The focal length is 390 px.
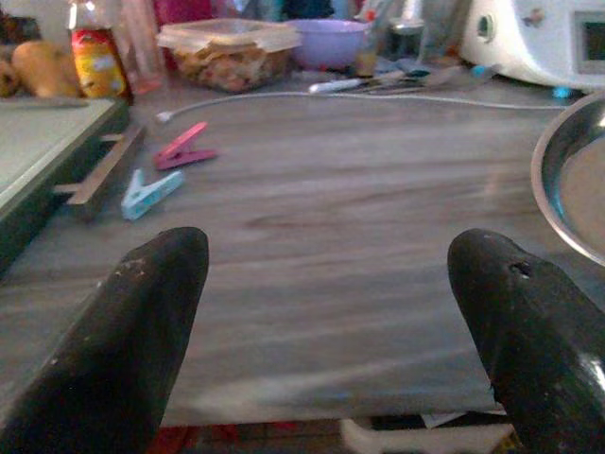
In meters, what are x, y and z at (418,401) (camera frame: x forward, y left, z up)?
(0.149, -0.043, -0.068)

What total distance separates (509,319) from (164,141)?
1.107ft

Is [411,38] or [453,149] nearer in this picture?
[453,149]

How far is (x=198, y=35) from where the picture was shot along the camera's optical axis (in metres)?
0.439

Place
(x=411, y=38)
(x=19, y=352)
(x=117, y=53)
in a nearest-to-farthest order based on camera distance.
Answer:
(x=19, y=352), (x=117, y=53), (x=411, y=38)

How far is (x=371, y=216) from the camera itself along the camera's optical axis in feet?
0.802

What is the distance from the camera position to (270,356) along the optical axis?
16.0 cm

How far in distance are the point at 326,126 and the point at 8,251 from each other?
270 mm

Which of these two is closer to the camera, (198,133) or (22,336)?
(22,336)

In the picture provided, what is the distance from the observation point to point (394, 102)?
437 mm

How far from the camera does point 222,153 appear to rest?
1.043 feet

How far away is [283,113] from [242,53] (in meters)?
0.118

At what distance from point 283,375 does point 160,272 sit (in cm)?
9.8

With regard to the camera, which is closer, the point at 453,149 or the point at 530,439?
the point at 530,439

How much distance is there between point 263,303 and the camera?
183 mm

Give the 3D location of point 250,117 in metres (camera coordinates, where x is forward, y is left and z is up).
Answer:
(0.392, 0.059, 0.111)

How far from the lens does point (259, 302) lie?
184mm

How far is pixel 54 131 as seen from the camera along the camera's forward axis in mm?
299

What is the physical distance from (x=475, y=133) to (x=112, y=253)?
1.056 ft

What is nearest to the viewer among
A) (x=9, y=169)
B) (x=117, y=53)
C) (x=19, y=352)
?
(x=19, y=352)

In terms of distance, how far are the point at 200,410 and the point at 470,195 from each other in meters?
0.215

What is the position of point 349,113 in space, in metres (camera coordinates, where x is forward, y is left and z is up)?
(0.403, -0.044, 0.118)

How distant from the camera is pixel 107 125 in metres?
0.336
